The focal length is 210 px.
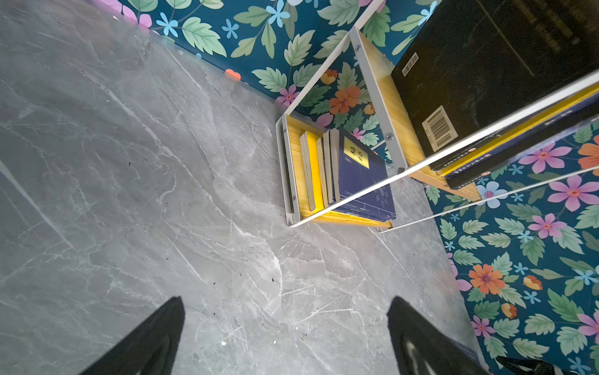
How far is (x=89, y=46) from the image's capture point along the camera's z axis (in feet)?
0.889

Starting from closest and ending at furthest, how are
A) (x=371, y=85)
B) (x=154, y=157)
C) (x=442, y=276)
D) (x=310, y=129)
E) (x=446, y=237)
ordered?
(x=371, y=85) < (x=154, y=157) < (x=310, y=129) < (x=442, y=276) < (x=446, y=237)

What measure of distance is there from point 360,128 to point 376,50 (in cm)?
31.9

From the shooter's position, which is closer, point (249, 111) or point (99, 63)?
point (99, 63)

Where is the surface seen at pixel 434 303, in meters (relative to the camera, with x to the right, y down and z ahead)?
(0.394, 0.285, 0.558)

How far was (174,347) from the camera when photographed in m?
0.086

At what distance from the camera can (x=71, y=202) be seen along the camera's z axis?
0.674ft

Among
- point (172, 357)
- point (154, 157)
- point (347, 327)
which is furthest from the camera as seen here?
point (347, 327)

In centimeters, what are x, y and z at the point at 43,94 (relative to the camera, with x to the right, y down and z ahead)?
(-26.2, -9.6, 22.3)

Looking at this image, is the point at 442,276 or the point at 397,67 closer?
the point at 397,67

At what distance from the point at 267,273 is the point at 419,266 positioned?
0.497 m

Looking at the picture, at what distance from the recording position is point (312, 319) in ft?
1.047

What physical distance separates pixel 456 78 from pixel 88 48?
0.438 metres

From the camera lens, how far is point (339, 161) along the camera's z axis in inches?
14.13

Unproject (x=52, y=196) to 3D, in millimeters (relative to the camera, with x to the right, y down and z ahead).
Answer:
(-224, 5, 199)

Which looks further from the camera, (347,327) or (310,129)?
(310,129)

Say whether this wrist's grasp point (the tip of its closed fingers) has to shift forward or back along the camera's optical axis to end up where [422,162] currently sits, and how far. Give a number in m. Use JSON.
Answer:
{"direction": "forward", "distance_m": 0.098}

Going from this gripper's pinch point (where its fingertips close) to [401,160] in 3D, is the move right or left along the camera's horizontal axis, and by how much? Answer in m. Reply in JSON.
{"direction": "right", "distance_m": 0.113}

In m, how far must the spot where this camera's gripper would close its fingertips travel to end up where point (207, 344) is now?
0.193

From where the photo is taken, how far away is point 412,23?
15.10 inches

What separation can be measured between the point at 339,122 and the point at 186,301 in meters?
0.518

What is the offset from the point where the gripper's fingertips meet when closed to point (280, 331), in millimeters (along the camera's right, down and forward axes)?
(-8, 128, 189)

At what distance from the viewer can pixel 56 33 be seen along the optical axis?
0.253 meters

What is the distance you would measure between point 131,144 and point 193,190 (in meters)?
0.088

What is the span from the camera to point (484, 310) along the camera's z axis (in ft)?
2.246

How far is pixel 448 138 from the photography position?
8.80 inches

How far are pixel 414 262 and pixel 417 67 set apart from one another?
1.624 feet
